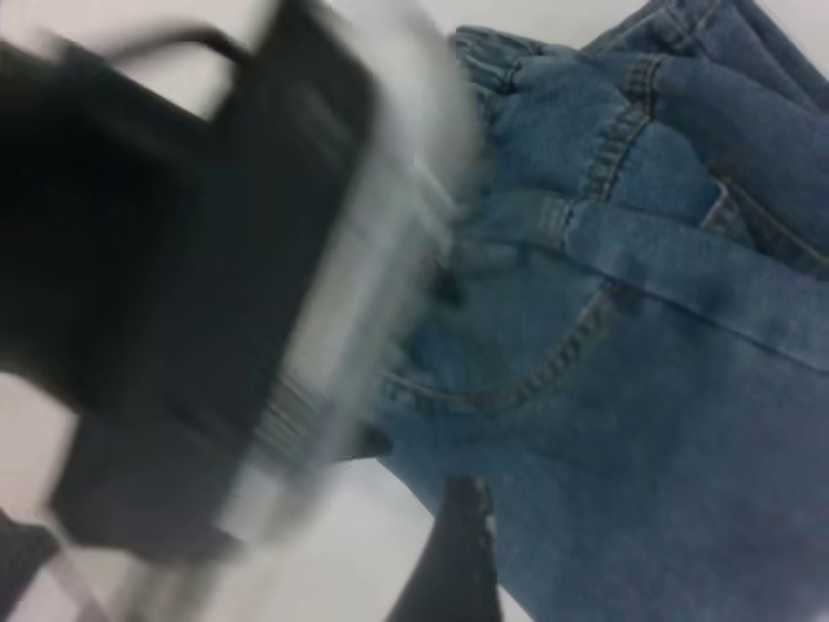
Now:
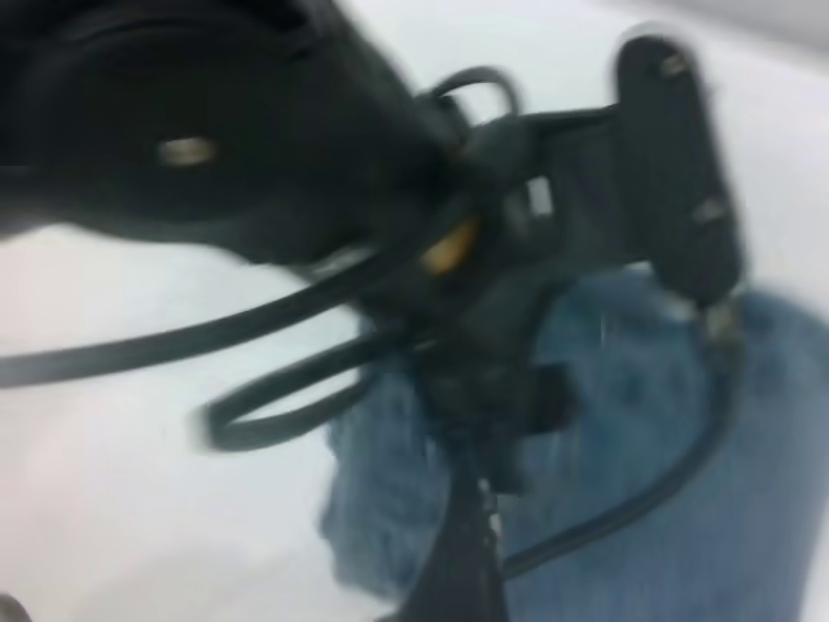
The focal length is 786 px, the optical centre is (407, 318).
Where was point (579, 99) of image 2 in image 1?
out of view
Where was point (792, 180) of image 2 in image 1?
out of view
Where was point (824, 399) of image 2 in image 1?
out of view
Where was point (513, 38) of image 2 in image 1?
out of view
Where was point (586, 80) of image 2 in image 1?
out of view
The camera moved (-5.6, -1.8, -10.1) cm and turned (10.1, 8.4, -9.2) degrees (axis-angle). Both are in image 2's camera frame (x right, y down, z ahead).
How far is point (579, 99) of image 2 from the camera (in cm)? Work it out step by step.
Same point in image 1: out of view, so can't triangulate
Depth ≈ 53.5 cm
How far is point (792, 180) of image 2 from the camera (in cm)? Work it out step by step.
Same point in image 1: out of view, so can't triangulate
Depth ≈ 44.5 cm
